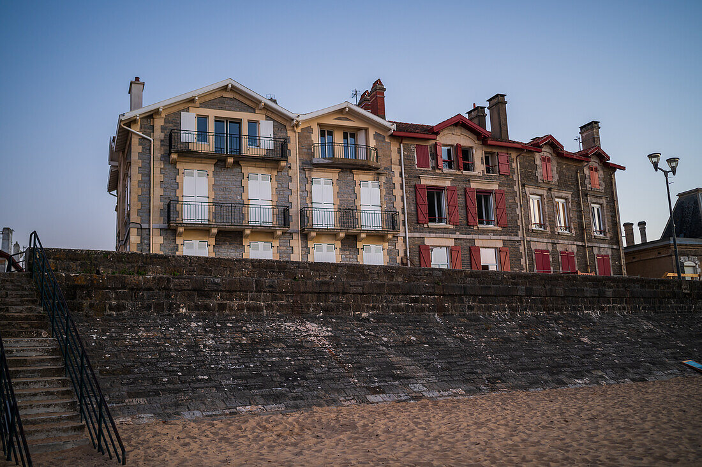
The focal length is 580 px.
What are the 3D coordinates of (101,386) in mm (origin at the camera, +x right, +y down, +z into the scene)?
(-3346, 2061, 7789)

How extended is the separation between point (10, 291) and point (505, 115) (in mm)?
21737

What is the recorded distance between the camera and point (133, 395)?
7.80m

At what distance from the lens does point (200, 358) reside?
9.08 metres

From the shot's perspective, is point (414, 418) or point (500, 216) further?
point (500, 216)

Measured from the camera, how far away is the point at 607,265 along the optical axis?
2719 centimetres

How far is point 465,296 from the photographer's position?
14.0 metres

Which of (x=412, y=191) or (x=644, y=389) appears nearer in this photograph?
(x=644, y=389)

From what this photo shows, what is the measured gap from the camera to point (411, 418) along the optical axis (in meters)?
8.25

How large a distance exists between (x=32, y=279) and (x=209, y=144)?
11.0 m

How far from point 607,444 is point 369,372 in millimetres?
3978

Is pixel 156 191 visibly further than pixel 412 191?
No

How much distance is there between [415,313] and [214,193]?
9.65 meters

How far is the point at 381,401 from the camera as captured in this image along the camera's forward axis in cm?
909

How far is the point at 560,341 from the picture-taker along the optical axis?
1371cm

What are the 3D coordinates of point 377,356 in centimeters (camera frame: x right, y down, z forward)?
(48, 225, 1055)

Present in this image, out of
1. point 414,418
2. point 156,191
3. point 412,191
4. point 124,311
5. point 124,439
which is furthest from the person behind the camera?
point 412,191

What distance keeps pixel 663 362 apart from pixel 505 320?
3888 mm

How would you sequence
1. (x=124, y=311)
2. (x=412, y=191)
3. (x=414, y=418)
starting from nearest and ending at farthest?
1. (x=414, y=418)
2. (x=124, y=311)
3. (x=412, y=191)

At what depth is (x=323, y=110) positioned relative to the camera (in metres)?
21.4

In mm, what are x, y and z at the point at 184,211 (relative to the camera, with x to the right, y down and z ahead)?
(-5489, -727, 19156)

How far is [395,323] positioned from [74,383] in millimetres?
6871

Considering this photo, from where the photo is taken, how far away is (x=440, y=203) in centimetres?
2355
